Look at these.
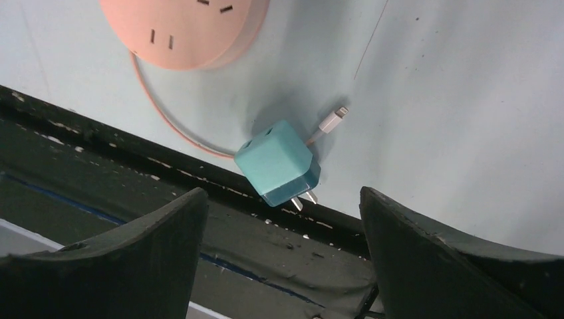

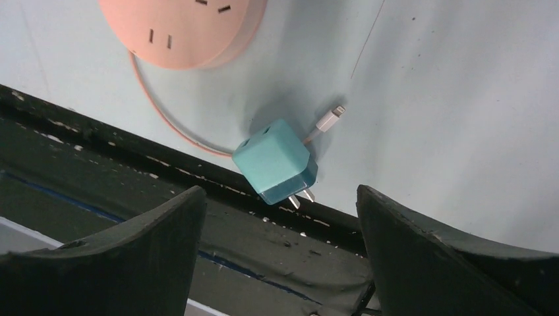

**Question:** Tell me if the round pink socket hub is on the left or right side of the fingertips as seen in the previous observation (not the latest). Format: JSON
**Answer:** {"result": "left"}

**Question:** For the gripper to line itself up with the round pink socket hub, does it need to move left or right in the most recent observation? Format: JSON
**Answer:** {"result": "left"}

